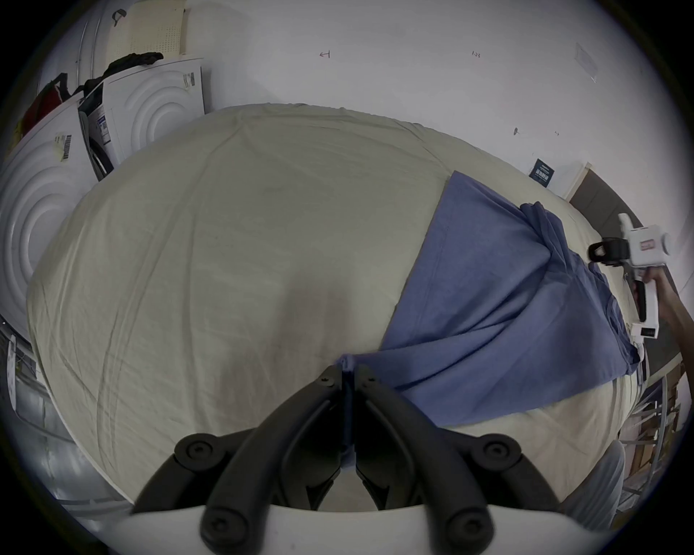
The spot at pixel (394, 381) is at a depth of twelve centimetres.
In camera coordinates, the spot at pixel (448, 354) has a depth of thirteen centimetres.
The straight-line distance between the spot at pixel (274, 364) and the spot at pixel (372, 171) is twenty-seven centimetres.
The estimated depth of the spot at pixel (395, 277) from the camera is seventeen centimetres.
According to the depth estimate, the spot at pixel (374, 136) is forty centimetres from the camera.
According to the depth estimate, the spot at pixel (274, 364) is eleven centimetres from the camera.
